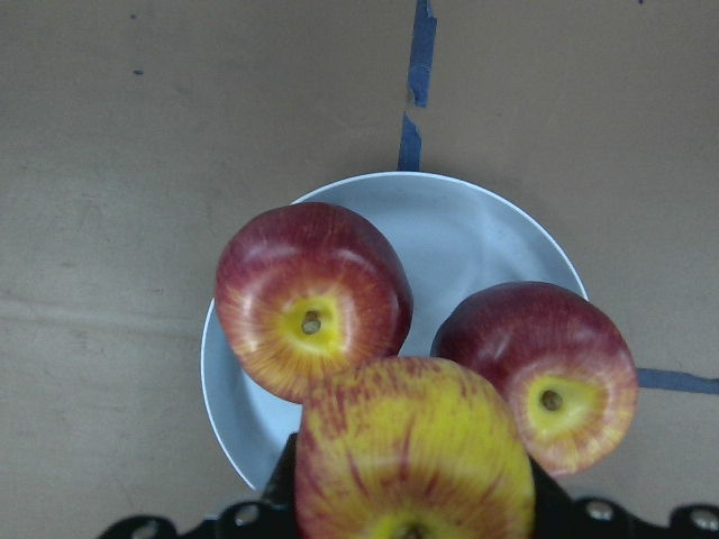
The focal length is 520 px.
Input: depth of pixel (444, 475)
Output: Roughly 12.6 cm.
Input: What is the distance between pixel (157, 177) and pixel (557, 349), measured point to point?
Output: Straight line: 19.0 cm.
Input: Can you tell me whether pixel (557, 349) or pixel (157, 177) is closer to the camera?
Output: That would be pixel (557, 349).
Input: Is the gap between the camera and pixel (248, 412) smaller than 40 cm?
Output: yes
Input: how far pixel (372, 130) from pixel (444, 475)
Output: Roughly 16.2 cm.
